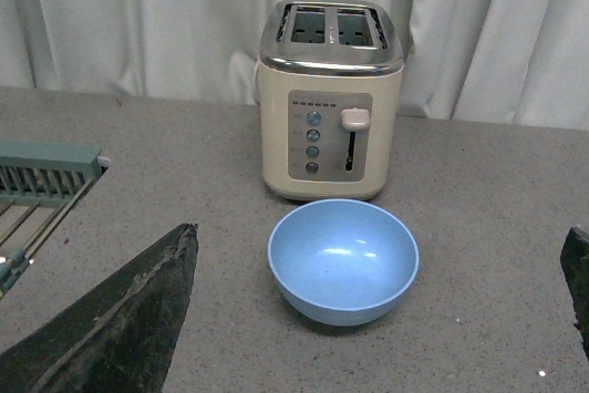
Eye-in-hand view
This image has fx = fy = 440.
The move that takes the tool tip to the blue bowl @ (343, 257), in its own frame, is 0.1 cm left, 24.4 cm down and 26.0 cm forward.
